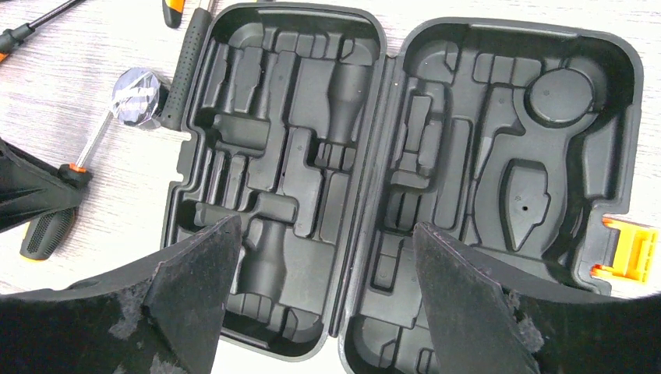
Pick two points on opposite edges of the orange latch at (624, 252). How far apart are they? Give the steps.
Physical span ≈ 3.6 cm
Edges: (620, 277), (631, 222)
Apparent span = √((631 − 620)² + (277 − 222)²) = 56 px
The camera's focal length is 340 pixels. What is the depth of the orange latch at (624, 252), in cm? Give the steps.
Depth = focal length × physical span / apparent span = 340 × 3.6 / 56 = 21.9 cm
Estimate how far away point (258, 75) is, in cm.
25.8
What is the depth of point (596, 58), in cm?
21.0
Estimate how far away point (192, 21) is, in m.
0.288
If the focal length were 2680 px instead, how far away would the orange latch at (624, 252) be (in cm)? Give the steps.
Depth = focal length × physical span / apparent span = 2680 × 3.6 / 56 = 172.3 cm
